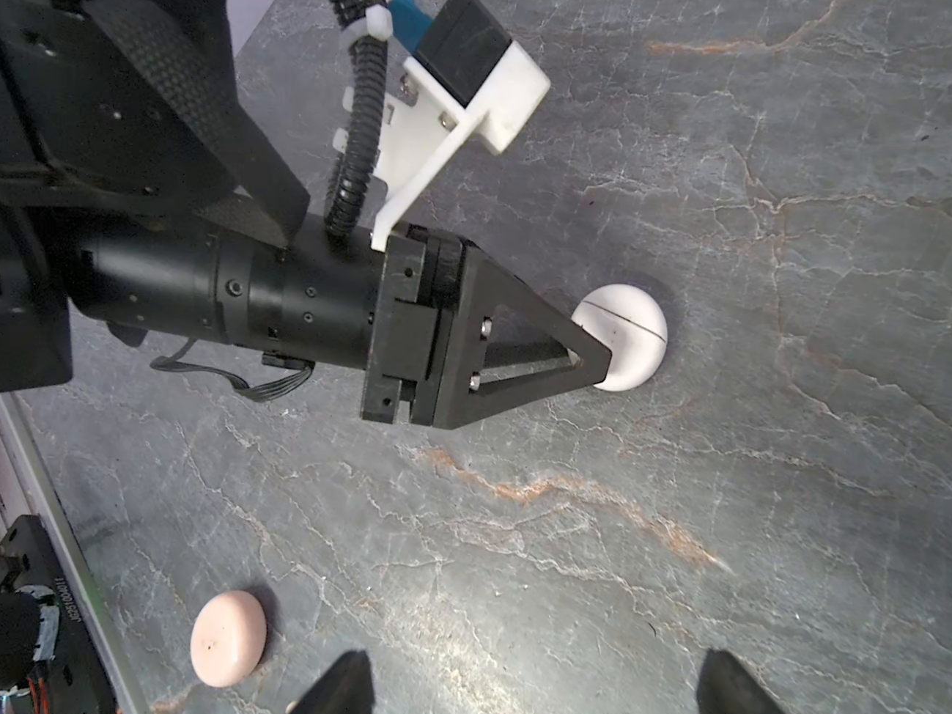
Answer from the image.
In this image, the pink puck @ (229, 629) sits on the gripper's left.
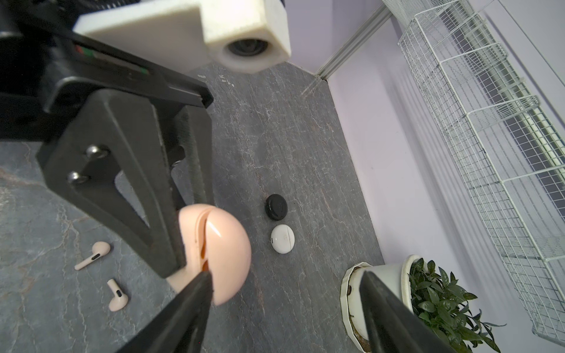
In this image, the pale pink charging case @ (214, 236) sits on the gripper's left.
